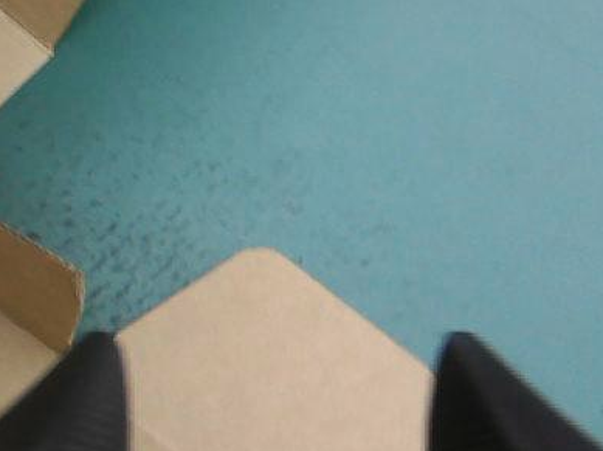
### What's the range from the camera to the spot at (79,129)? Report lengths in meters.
approximately 0.348 m

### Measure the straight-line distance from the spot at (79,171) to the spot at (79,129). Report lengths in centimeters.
approximately 2.0 cm

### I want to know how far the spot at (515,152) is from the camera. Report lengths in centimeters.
approximately 41.8 cm

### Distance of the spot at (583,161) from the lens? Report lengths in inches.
approximately 16.9 in

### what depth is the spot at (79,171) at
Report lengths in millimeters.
approximately 345 mm

